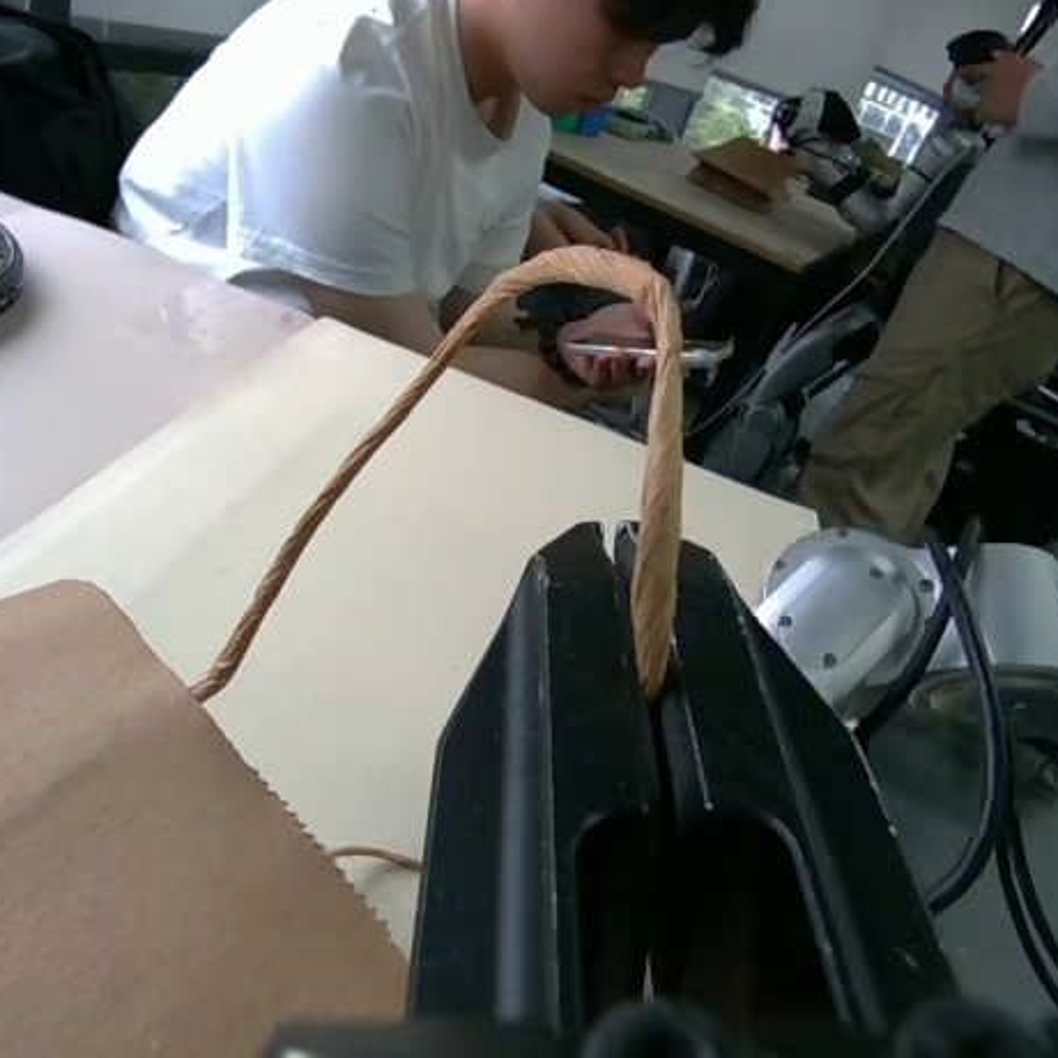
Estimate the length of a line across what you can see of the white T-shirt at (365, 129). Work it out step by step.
Physical size: about 40.6 cm
Opposite edges: (149, 133), (549, 126)
Size in the image = sqrt((549 - 149)^2 + (133 - 126)^2) = 400 px
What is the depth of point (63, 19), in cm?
108.4
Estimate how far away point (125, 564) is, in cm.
37.0
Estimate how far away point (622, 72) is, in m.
0.762
